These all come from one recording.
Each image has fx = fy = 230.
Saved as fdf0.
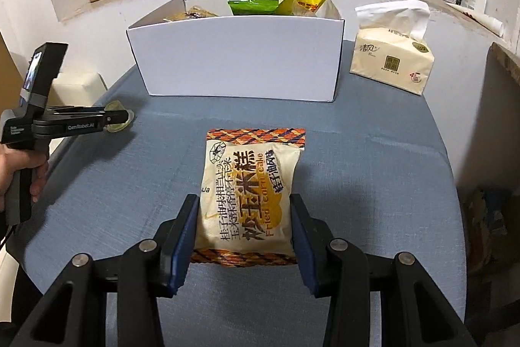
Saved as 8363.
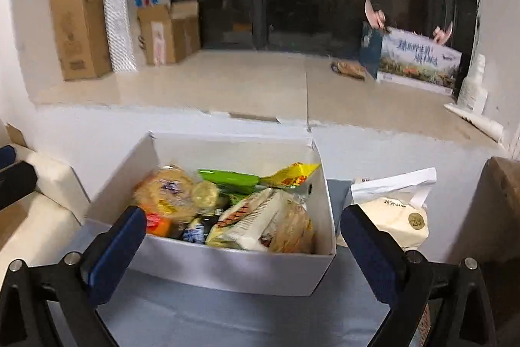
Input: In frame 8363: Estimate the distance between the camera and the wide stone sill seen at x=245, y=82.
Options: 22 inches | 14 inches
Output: 22 inches
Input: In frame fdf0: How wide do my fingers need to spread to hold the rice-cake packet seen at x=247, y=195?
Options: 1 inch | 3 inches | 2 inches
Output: 2 inches
